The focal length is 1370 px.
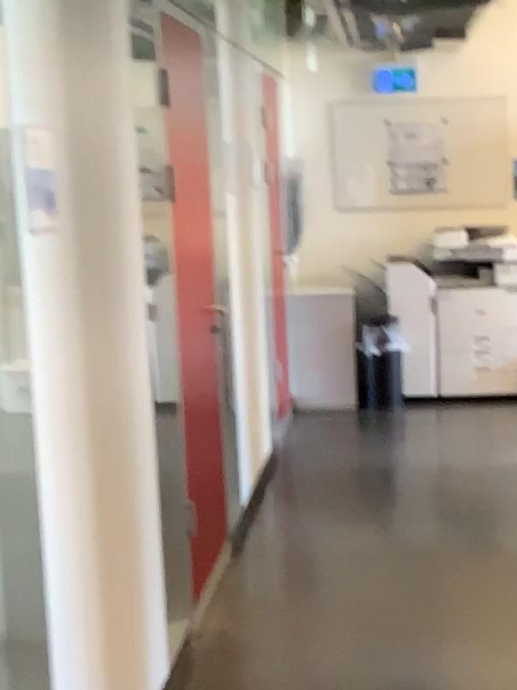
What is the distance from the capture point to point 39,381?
2.59 metres

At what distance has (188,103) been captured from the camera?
4037 mm

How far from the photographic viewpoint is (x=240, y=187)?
14.3 ft

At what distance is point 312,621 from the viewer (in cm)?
480

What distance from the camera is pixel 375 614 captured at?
16.0 ft

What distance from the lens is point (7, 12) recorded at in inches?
95.4

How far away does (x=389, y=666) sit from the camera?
171 inches

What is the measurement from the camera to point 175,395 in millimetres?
3898
